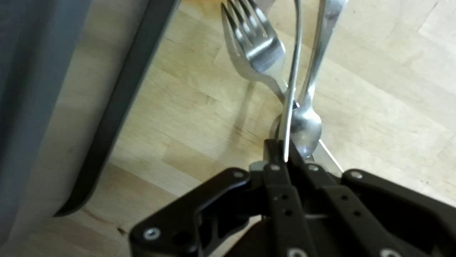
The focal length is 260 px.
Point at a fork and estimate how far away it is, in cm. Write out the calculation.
Location: (255, 36)
Opposite edges: (242, 56), (280, 40)
Apparent size = √((280 − 242)² + (56 − 40)²) = 41 px
Actual size ≈ 2.9 cm
Depth = focal length × actual size ÷ apparent size = 260 × 2.9 ÷ 41 = 18.4 cm
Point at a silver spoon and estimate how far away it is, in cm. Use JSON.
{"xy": [306, 120], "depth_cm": 20.8}
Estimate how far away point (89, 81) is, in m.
0.126
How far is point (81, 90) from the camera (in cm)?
12.2
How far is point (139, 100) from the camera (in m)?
0.214
